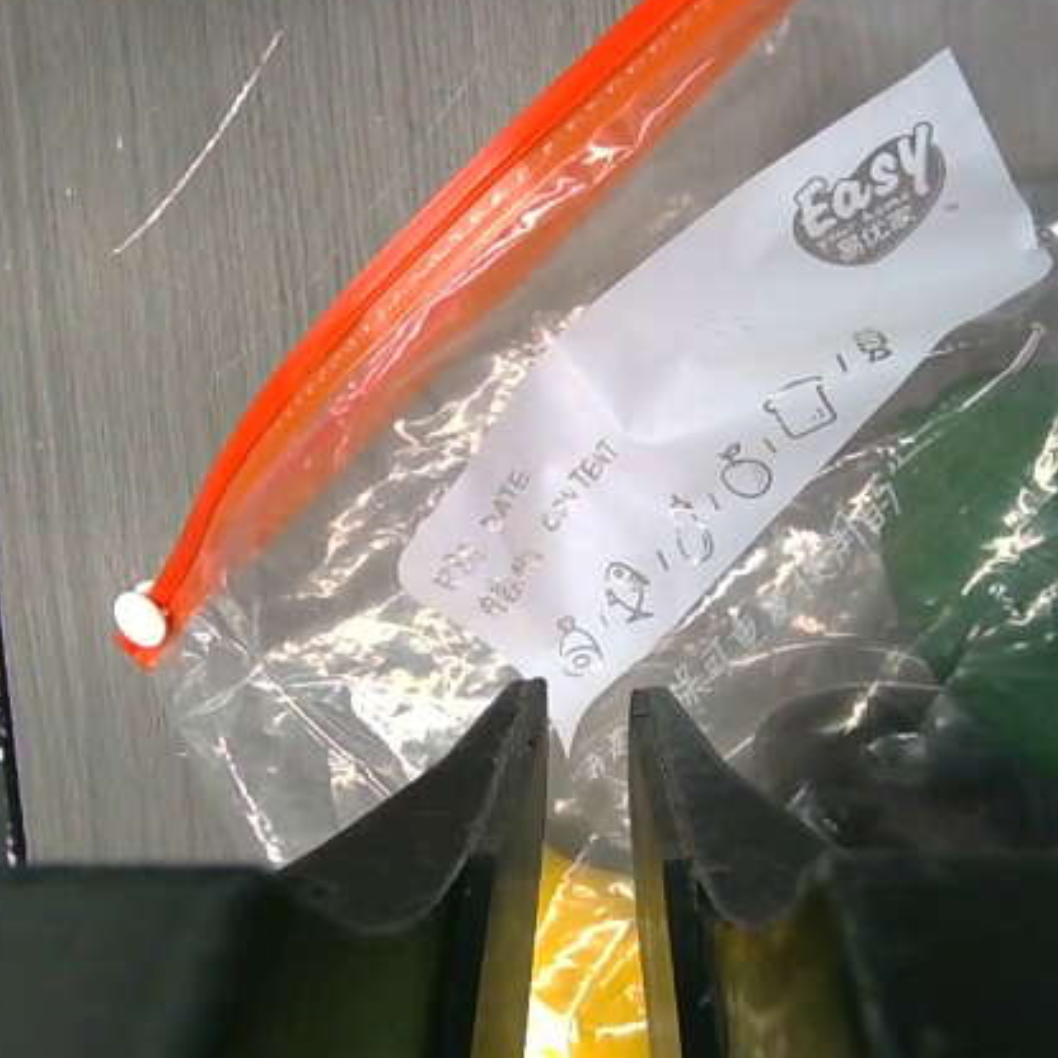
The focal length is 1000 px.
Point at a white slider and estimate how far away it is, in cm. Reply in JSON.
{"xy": [133, 621], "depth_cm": 26.2}
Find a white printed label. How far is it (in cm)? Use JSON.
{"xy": [748, 446], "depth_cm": 17.2}
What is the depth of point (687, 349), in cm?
17.2
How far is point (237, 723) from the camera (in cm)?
26.0
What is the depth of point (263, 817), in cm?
25.8
